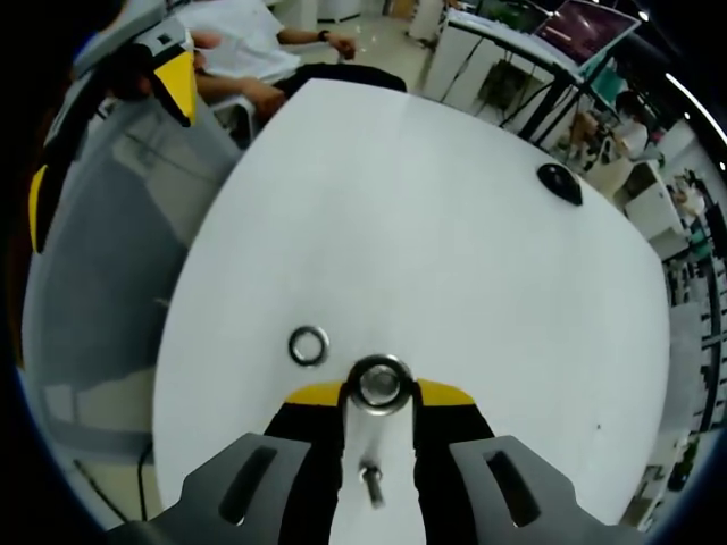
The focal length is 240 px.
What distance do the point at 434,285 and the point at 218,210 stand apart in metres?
0.24

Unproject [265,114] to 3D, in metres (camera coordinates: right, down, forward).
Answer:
(-0.264, -0.407, 0.456)

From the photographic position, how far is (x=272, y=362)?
183mm

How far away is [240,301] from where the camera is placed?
7.69 inches

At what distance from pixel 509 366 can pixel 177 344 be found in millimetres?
332

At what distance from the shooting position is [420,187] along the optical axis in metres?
0.25

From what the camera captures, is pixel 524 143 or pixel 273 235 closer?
pixel 273 235

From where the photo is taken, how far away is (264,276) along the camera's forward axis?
0.672ft

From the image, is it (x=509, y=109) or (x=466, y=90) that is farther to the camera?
(x=509, y=109)

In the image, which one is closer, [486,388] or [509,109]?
[486,388]

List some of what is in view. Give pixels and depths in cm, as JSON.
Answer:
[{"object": "large steel washer", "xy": [381, 383], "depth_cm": 12.6}]

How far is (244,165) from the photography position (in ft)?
0.79

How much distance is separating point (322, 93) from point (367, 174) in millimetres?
203

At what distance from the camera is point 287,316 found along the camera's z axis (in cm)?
19.7

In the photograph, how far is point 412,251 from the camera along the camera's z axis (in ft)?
0.74

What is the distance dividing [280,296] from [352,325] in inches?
2.70

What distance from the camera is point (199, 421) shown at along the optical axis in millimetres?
155

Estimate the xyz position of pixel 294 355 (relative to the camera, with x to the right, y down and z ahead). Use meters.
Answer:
(-0.063, 0.066, 0.187)
